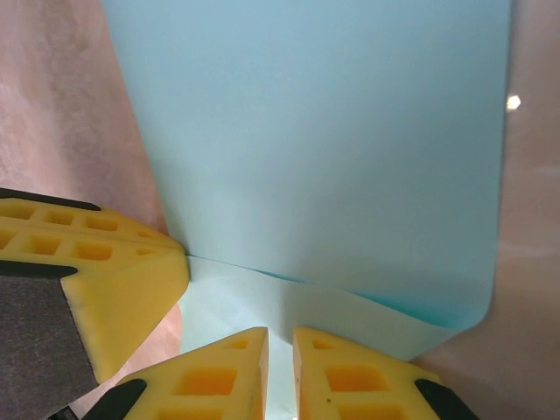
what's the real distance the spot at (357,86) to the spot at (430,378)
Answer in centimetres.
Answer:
5.6
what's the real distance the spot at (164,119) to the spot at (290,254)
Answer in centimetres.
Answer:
5.6
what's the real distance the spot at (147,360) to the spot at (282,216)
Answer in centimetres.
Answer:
13.3
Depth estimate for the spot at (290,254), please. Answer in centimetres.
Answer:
8.6
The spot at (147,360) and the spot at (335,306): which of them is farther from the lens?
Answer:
spot at (147,360)
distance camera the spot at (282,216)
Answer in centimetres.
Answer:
8.4
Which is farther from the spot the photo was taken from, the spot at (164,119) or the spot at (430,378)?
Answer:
spot at (164,119)
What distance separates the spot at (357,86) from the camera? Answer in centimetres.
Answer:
6.3
